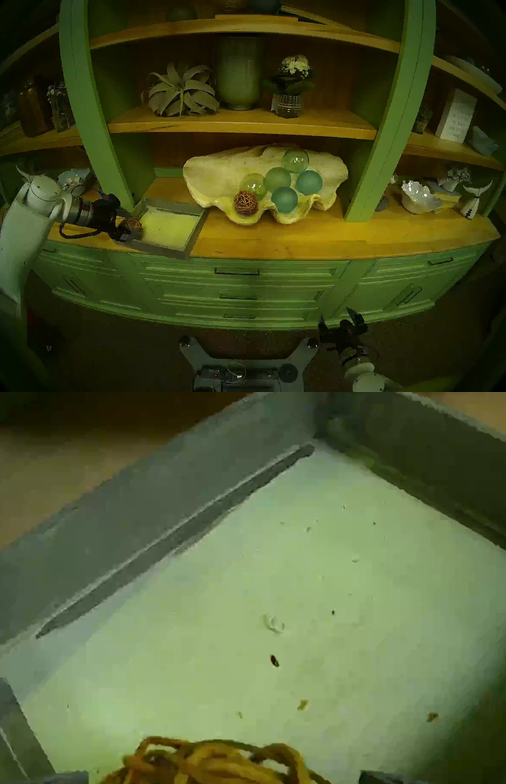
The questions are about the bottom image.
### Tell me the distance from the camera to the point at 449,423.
214 mm

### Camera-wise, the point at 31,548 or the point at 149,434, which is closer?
the point at 31,548

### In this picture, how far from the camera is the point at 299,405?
262 mm

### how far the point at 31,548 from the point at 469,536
220 mm

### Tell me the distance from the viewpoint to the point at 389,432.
246 mm

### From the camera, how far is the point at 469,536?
222 mm

